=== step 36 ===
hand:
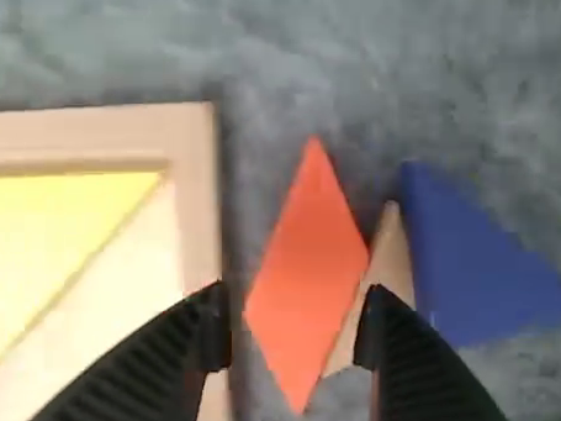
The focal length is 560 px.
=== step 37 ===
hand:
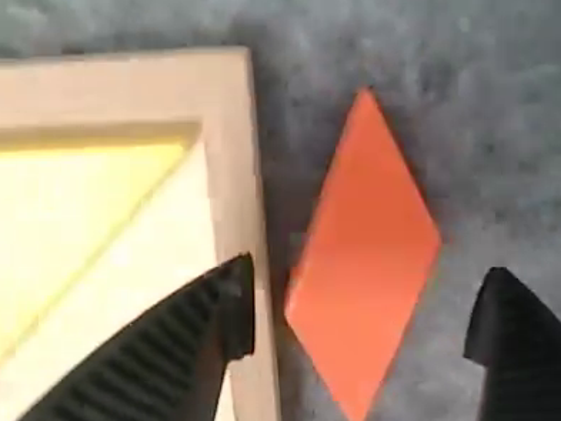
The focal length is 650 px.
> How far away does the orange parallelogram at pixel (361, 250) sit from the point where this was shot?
Approx. 13 centimetres
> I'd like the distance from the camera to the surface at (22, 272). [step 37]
Approx. 14 centimetres
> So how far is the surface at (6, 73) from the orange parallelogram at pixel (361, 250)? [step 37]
Approx. 8 centimetres
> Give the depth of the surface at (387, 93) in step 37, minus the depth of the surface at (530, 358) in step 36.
-3 centimetres
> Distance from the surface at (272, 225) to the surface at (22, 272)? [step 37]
Approx. 5 centimetres
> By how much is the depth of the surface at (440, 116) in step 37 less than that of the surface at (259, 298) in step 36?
2 centimetres
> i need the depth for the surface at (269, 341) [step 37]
Approx. 14 centimetres
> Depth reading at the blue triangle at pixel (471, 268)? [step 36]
Approx. 14 centimetres
